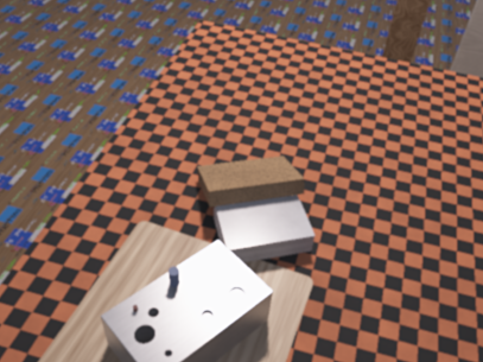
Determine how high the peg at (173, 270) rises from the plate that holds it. 22mm
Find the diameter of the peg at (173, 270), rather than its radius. 12mm
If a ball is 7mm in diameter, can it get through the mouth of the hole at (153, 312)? Yes
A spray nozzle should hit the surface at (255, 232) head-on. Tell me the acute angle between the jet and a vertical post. 0 deg
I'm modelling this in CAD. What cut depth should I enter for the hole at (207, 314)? 4mm
